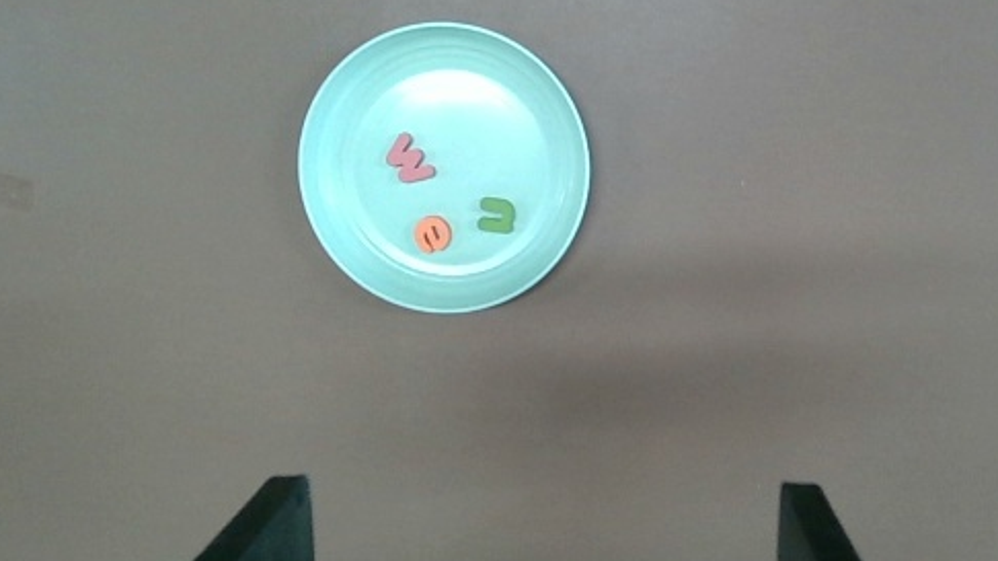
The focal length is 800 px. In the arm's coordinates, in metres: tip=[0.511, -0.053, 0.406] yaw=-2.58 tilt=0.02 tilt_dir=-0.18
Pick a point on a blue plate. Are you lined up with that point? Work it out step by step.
Blue plate: at (442, 148)
Where the gripper would land: (592, 234)
Error right in the picture ≈ -0.105 m
Error up in the picture ≈ 0.062 m
Picture right, in the arm's axes = (cos(yaw), sin(yaw)) = (cos(-2.58), sin(-2.58)) = (-0.846, -0.533)
Picture up, in the arm's axes = (-sin(yaw), cos(yaw)) = (0.533, -0.846)
Move = error right * picture right + error up * picture up = -0.105 * (-0.846, -0.533) + 0.062 * (0.533, -0.846) = (0.122, 0.004) m
Target = tip + move = (0.511, -0.053) + (0.122, 0.004) = (0.633, -0.049) m
Distance to move = sqrt(0.122^2 + 0.004^2) = 0.122 m
Lined up (within 0.02 m)? 0.122 >= 0.02, so no
